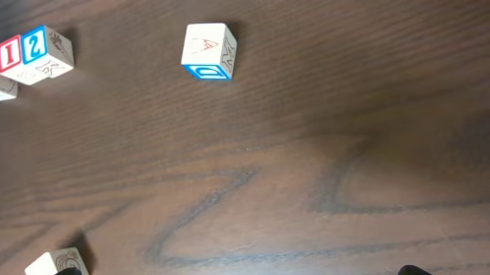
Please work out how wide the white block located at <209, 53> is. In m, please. around 0.038 metres
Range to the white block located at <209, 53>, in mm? around 223 millimetres
